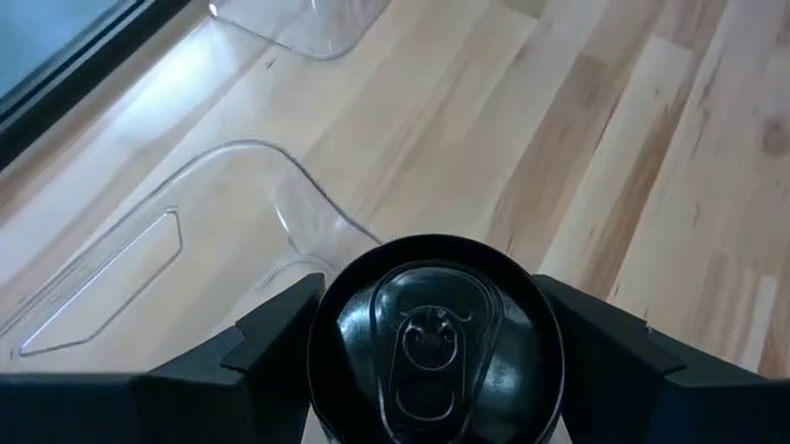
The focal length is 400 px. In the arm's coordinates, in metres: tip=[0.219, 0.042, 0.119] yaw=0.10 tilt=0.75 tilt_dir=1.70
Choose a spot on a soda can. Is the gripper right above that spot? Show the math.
Soda can: pixel (432, 339)
Where the gripper would land: (434, 294)
Error right in the image: about -0.002 m
Error up in the image: about -0.015 m
Image right, in the arm's axes = (cos(yaw), sin(yaw)) = (cos(0.10), sin(0.10)) = (0.995, 0.100)
Image up, in the arm's axes = (-sin(yaw), cos(yaw)) = (-0.100, 0.995)
Move = error right * image right + error up * image up = -0.002 * (0.995, 0.100) + (-0.015) * (-0.100, 0.995) = (0.000, -0.015) m
Target = tip + move = (0.219, 0.042) + (0.000, -0.015) = (0.219, 0.027) m
Distance to move = sqrt(0.000^2 + (-0.015)^2) = 0.015 m
Lined up (within 0.02 m)? 0.015 < 0.02, so yes
